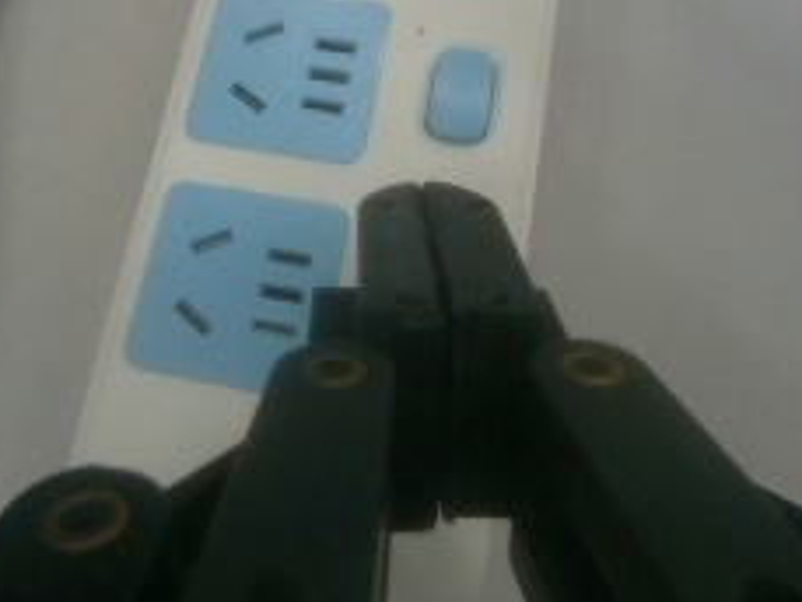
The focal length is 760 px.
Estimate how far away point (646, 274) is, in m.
0.159
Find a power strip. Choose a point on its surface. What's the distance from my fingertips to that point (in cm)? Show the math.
Where the fingertips would meet: pixel (412, 250), depth ~ 11.2 cm
Power strip: pixel (362, 78), depth ~ 14.3 cm
Ahead = object depth - fingertip depth = 14.3 - 11.2 = 3.1 cm
Right of the fingertips ~ -0.7 cm
Down from the fingertips ~ -3.0 cm
Straight-line distance = sqrt(ahead**2 + right**2 + down**2) = sqrt(3.1**2 + (-0.7)**2 + (-3.0)**2) = 4.4 cm
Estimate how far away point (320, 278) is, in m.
0.133
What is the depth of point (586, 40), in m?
0.174
